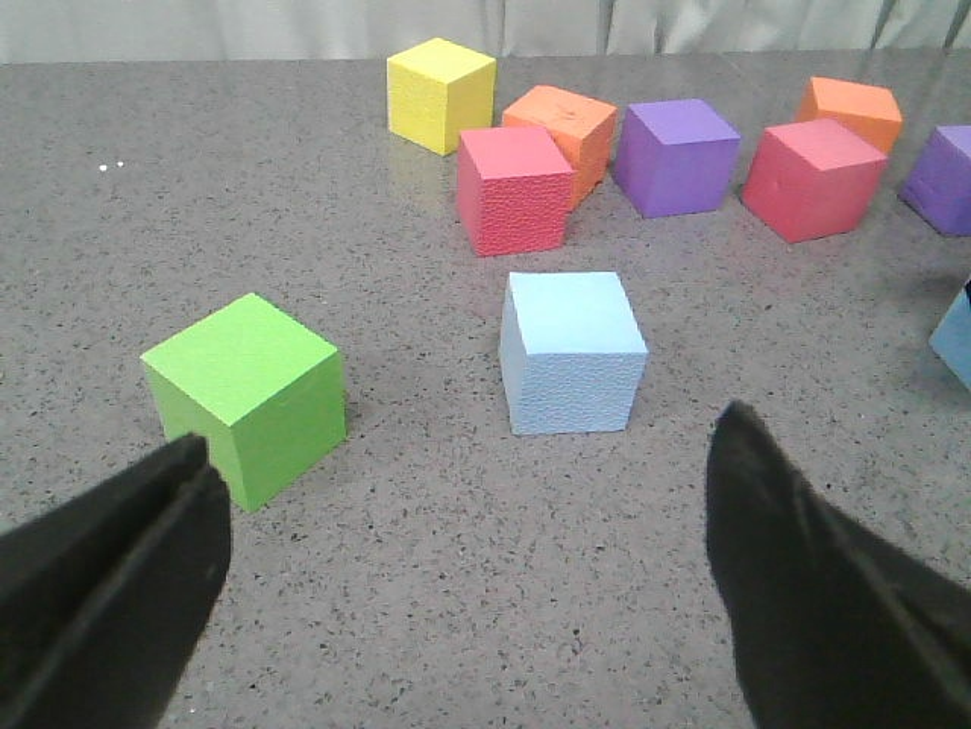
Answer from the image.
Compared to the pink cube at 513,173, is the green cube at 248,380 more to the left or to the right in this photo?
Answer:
left
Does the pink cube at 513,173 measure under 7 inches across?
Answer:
yes
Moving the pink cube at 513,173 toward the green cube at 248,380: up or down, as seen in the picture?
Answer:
down
